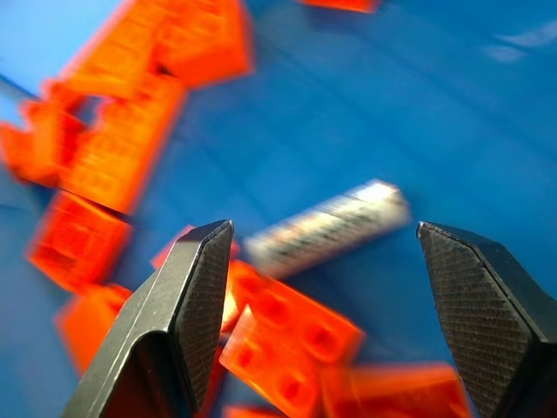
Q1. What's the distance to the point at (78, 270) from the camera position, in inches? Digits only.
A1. 6

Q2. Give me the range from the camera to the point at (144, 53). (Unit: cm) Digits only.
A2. 17

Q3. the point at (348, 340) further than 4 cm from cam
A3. Yes.

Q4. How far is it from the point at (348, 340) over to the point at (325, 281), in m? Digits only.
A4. 0.03

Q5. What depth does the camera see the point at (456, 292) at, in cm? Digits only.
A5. 8

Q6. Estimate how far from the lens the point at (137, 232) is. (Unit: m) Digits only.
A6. 0.16

